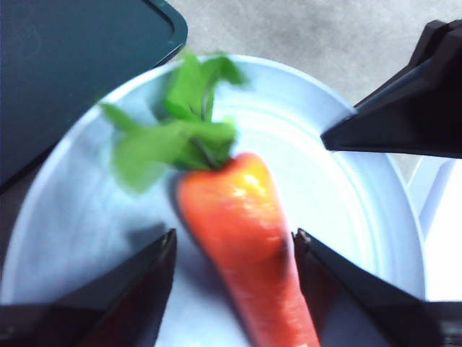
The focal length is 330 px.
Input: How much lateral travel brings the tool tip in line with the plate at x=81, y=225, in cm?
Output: Left 6.9 centimetres
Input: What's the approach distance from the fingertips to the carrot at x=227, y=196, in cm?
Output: About 2.2 centimetres
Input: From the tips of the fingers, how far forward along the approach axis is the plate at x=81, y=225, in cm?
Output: About 2.3 centimetres
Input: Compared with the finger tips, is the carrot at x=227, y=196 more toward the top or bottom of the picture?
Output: Top
